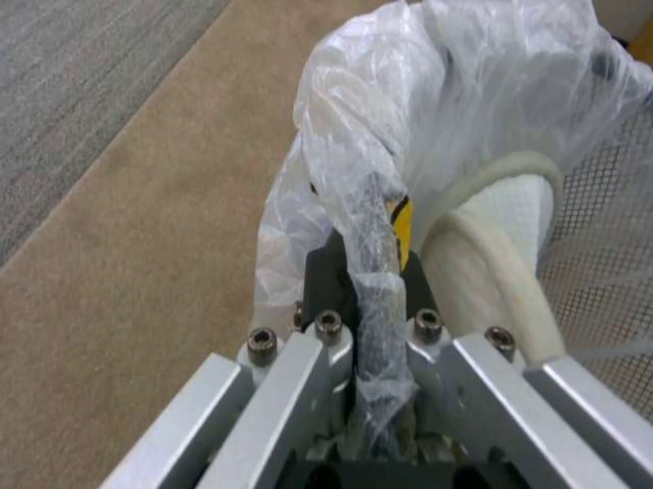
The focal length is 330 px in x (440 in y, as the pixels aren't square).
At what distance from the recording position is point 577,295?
0.196m

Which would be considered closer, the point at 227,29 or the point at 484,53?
the point at 484,53

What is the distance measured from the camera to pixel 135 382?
377 mm

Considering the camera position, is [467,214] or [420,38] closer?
[420,38]

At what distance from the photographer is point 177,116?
595mm

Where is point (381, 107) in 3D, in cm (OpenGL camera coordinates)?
(1.6, 3.0, -9.6)

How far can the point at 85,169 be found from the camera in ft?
1.658

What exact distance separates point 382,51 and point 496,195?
0.082 meters

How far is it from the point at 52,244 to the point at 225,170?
9.84 inches

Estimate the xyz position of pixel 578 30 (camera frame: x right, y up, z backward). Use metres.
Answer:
(0.103, 0.066, -0.134)

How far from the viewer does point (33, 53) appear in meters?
0.602

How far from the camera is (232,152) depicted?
1.901ft

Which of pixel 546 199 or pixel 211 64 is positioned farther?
pixel 211 64

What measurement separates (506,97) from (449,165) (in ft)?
0.097

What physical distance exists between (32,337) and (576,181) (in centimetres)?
52.8

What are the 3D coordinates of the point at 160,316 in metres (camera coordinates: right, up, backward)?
(-0.215, -0.068, -0.419)

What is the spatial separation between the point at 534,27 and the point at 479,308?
89 millimetres

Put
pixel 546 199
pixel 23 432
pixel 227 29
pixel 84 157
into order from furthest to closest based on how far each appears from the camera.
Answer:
pixel 227 29
pixel 84 157
pixel 23 432
pixel 546 199

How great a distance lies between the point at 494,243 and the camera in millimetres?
144

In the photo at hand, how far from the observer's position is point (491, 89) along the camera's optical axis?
128 mm

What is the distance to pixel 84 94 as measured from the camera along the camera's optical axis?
1.900 feet

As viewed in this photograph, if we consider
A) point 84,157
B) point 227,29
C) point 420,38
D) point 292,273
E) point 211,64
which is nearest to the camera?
point 420,38

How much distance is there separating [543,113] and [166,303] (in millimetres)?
430
